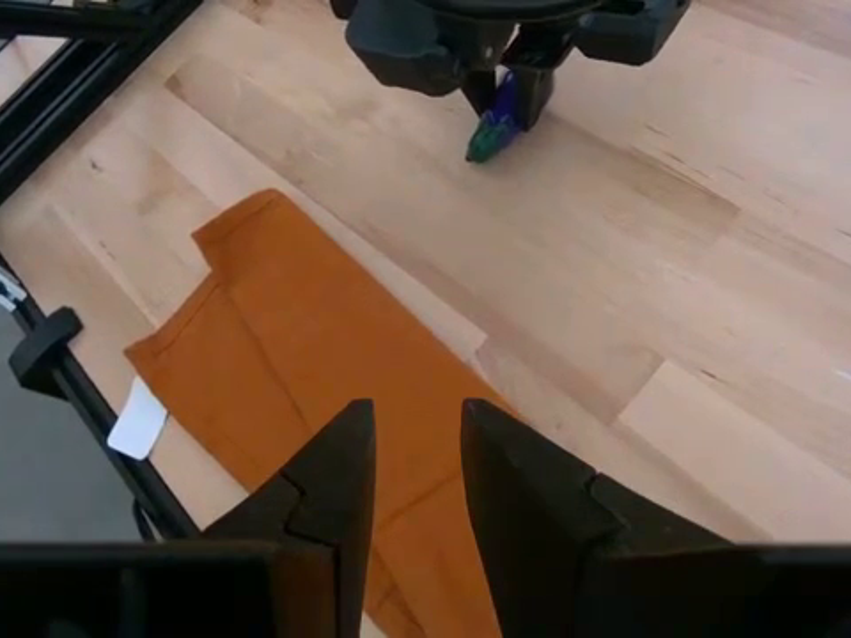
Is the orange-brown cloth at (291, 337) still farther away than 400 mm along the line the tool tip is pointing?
Nope
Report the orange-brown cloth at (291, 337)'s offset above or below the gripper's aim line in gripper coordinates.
Down by 79 mm
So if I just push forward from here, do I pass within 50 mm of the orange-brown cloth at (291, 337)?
Nope
